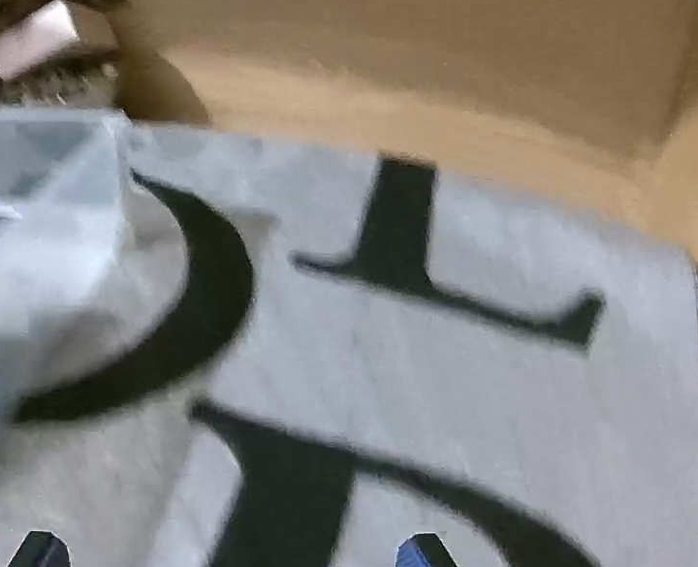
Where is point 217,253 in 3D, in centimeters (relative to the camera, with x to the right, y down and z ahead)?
(-6.9, -1.7, 31.2)

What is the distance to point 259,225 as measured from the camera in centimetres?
33.8

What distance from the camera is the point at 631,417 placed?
0.857 feet

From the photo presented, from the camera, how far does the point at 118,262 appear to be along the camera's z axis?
296 mm

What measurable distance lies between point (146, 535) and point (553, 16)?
412 mm

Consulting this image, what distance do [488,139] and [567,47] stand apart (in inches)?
3.90

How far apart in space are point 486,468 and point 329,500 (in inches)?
2.61

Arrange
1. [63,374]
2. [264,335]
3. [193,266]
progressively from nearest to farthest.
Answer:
[63,374], [264,335], [193,266]

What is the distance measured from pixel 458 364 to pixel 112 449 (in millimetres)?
156

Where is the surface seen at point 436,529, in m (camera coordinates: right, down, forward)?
(0.034, 0.086, 0.200)

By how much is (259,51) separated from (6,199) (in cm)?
22.8

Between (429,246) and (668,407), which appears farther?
(429,246)

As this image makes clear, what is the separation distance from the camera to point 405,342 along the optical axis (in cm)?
27.7

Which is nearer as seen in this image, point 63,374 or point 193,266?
point 63,374

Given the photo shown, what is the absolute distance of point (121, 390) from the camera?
22.8 centimetres

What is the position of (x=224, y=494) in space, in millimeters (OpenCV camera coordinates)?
(-43, 74, 198)

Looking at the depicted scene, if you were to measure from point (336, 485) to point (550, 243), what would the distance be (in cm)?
21.9

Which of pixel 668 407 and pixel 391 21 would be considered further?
pixel 391 21

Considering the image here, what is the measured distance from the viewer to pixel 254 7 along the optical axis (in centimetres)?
41.7

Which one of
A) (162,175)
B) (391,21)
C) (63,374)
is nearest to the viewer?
(63,374)

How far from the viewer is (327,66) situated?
43.9 centimetres

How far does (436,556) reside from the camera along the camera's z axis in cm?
9.9

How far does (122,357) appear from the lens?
243 millimetres
